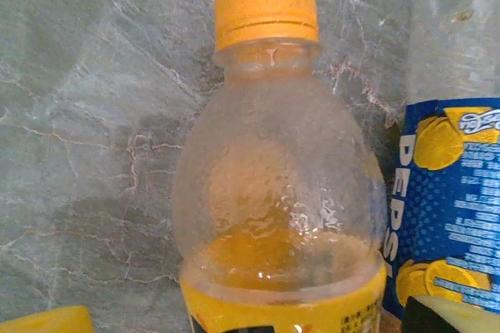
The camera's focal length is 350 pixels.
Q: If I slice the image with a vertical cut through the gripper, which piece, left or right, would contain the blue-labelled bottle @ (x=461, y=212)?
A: Right.
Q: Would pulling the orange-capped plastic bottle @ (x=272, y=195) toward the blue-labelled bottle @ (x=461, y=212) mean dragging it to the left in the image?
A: No.
